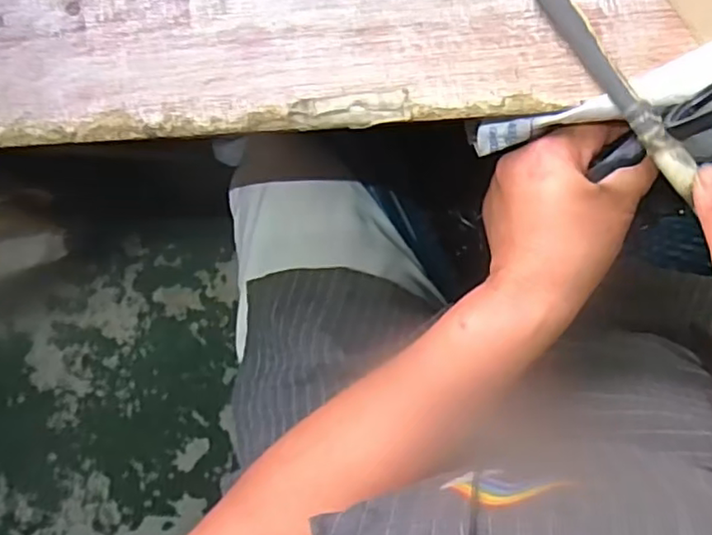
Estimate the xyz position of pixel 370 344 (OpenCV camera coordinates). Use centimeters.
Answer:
(1.2, 5.0, 44.3)

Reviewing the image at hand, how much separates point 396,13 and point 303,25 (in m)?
0.045

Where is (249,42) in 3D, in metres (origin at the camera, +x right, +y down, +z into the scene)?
(-0.050, -0.108, 0.302)

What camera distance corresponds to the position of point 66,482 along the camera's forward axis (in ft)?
3.828

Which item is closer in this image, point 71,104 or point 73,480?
point 71,104

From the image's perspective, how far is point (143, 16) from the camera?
31.0cm

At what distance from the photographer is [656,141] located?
0.263 m

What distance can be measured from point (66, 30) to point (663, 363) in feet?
1.198

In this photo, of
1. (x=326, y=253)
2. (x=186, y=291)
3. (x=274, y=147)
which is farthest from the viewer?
(x=186, y=291)

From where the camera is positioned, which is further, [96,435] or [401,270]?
[96,435]

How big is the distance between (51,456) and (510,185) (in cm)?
107.3

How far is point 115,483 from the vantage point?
1159 mm

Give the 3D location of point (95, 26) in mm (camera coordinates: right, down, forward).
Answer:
(-123, -117, 314)

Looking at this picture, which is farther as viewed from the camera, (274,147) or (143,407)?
(143,407)

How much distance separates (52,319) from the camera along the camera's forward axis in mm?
1133

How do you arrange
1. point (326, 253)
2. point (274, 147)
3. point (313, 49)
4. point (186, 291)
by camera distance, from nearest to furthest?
point (313, 49)
point (326, 253)
point (274, 147)
point (186, 291)

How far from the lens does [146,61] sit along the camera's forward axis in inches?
12.23

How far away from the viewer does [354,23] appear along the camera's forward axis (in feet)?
0.958

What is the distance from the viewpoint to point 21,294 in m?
1.077

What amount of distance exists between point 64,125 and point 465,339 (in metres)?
0.215

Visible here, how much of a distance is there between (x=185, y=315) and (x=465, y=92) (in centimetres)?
89.3

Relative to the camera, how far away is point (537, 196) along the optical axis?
289 millimetres

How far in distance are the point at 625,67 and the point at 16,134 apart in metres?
0.291
